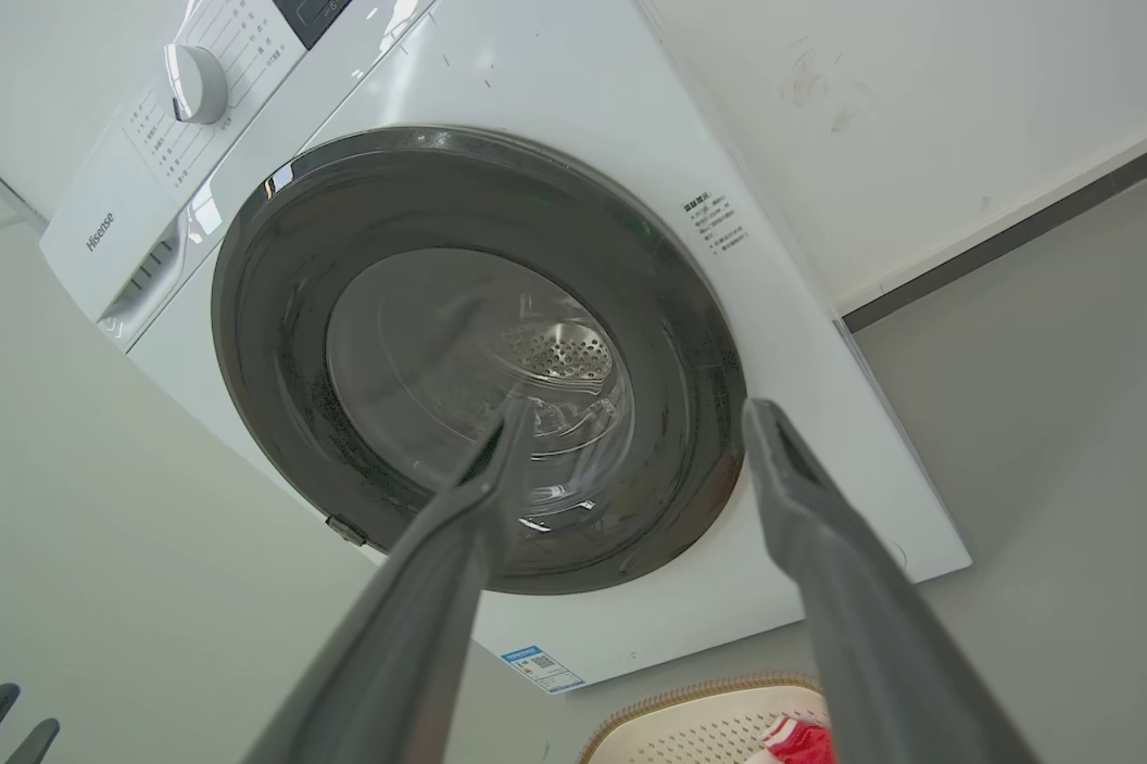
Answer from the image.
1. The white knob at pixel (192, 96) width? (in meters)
Somewhere near 0.042 meters.
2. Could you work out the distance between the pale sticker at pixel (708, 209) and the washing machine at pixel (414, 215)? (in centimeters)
My estimate is 21.9 centimeters.
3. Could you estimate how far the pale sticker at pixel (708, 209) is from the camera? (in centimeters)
Maybe 39.6 centimeters.
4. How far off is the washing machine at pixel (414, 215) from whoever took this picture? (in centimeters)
Estimated at 40.0 centimeters.
